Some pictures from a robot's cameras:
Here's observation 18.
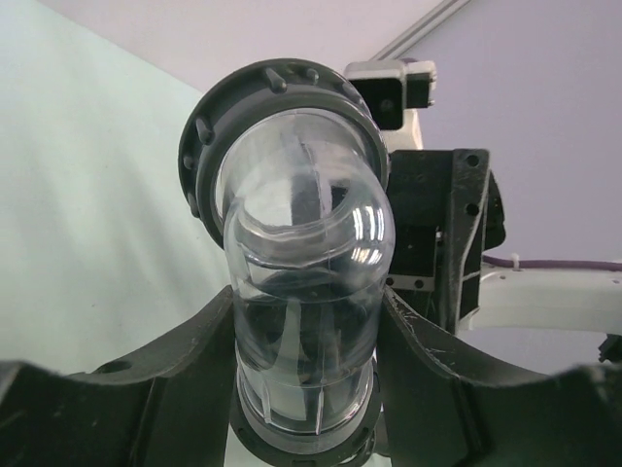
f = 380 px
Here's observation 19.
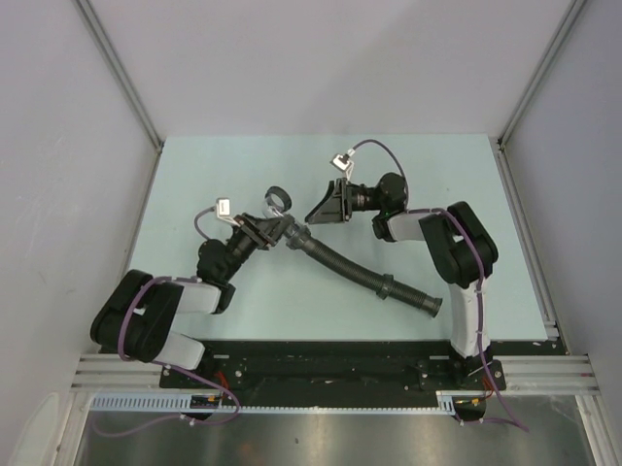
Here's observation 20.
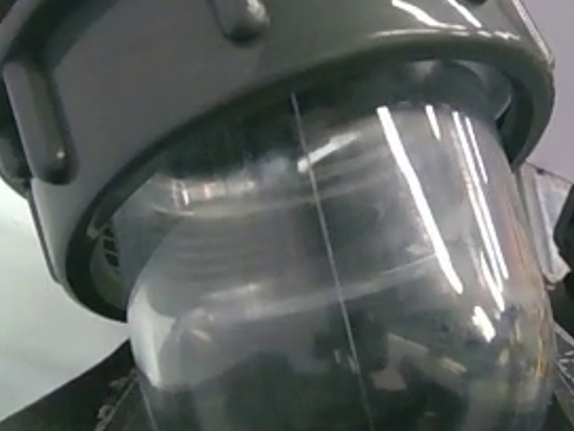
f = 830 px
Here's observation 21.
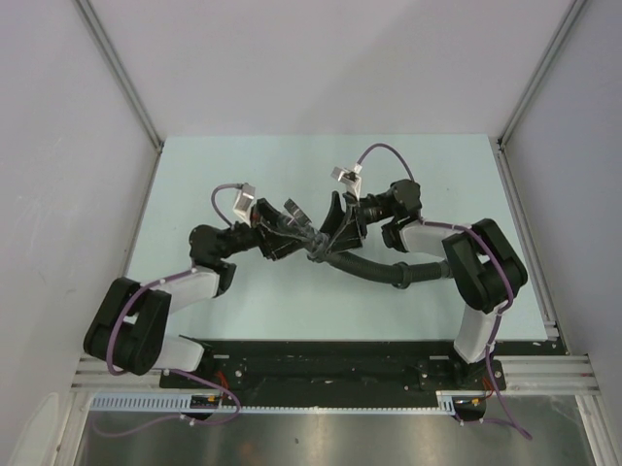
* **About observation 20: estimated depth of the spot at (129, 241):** 10 centimetres.
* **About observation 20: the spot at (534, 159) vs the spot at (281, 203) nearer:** The spot at (281, 203).
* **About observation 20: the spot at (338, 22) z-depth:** 9 centimetres.
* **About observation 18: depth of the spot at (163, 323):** 32 centimetres.
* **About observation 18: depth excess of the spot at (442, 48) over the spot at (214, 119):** 67 centimetres.
